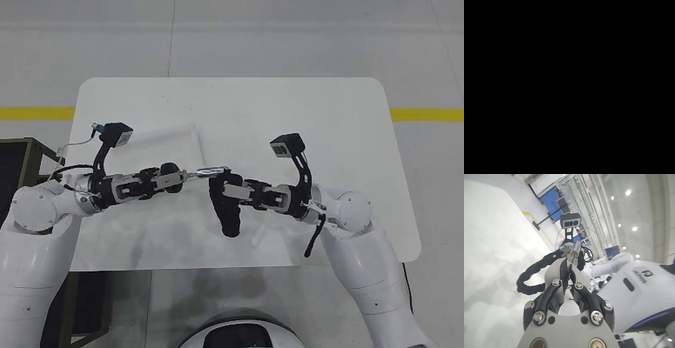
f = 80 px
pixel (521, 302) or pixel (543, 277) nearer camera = pixel (521, 302)
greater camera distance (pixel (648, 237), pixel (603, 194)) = pixel (603, 194)
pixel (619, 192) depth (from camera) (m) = 3.33
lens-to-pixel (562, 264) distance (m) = 0.12
